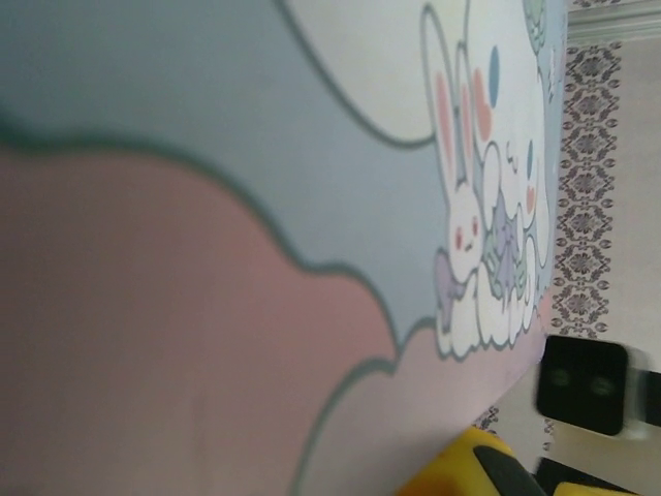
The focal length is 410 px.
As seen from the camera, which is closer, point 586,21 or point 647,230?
point 647,230

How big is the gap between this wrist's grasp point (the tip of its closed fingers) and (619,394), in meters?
0.159

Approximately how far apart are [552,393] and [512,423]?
18.59 inches

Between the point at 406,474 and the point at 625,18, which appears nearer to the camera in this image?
the point at 406,474

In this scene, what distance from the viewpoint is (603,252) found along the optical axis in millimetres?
579

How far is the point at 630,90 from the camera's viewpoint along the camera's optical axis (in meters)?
0.587

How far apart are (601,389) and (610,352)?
1.7cm

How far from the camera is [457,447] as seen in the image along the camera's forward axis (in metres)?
0.063

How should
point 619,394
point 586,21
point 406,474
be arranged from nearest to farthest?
point 406,474, point 619,394, point 586,21

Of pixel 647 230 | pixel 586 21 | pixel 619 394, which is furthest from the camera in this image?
pixel 586 21

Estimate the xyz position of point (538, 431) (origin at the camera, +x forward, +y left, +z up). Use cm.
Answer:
(58.5, -31.3, -26.2)

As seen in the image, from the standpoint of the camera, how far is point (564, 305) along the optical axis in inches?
23.27

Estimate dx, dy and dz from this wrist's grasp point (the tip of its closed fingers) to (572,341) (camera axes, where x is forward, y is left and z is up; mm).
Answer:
(105, -122, -10)

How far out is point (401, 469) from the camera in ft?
0.185

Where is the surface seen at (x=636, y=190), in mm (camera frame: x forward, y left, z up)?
(572, -446, 87)

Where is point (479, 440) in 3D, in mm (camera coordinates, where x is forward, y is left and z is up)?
(65, -25, -30)

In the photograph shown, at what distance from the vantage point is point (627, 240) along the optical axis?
570 millimetres

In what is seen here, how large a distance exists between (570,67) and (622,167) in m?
0.176

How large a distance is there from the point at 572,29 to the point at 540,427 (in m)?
0.596

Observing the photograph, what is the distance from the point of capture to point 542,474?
0.586ft

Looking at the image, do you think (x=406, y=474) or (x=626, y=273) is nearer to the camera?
(x=406, y=474)

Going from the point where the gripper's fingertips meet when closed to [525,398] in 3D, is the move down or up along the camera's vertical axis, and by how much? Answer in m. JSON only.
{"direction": "down", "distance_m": 0.183}

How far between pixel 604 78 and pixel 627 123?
7.9cm

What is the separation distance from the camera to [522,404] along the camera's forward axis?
59.7 cm

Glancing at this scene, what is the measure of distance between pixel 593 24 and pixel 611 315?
0.430 m

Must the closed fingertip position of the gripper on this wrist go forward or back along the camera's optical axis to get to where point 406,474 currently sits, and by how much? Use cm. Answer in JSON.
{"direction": "back", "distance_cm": 3.6}

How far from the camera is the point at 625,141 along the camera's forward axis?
0.584 meters
